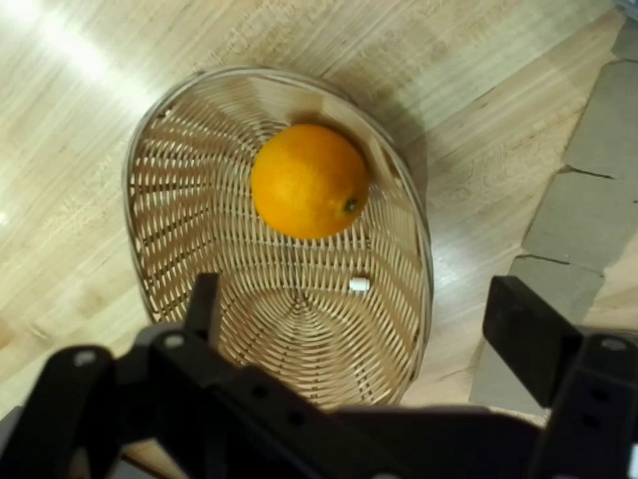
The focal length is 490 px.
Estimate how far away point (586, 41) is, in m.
0.215
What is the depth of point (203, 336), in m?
0.123
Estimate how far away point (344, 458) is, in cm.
7.2
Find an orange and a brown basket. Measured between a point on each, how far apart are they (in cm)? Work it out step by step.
Orange: at (310, 181), depth ≈ 21.6 cm
Brown basket: at (297, 353), depth ≈ 32.0 cm
Difference across the image ≈ 10.1 cm
Depth difference = 32.0 − 21.6 = 10.4 cm
Distance = √(difference across the image² + depth difference²) = √(10.1² + 10.4²) = 14.5 cm
